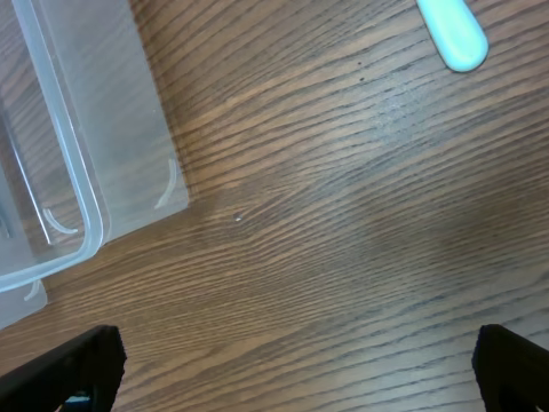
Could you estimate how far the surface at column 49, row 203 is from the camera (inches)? 13.2 in.
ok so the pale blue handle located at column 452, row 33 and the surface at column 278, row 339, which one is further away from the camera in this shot The surface at column 278, row 339.
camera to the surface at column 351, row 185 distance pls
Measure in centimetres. 22.9 cm.
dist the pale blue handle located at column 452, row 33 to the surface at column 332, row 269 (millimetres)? 153 mm.
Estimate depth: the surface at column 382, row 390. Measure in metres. 0.242 m.
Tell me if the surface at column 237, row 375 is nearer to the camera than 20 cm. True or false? False.
